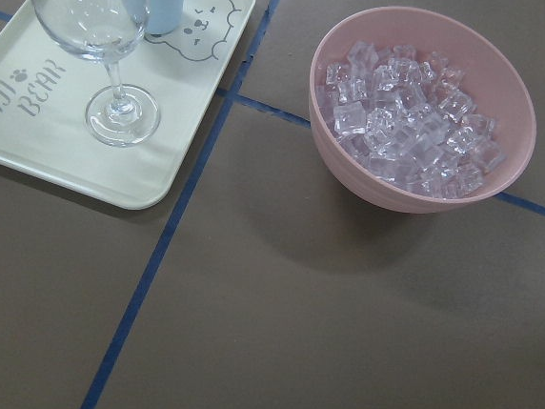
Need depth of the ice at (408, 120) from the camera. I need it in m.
I'd say 0.411 m.
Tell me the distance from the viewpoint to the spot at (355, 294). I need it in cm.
I'd estimate 40.0 cm.
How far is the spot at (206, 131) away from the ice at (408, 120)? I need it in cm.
Looks like 19.4 cm.
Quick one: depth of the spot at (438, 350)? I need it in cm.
Estimated at 39.1 cm.
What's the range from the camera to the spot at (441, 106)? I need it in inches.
Estimated at 16.8 in.
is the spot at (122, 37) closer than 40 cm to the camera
Yes
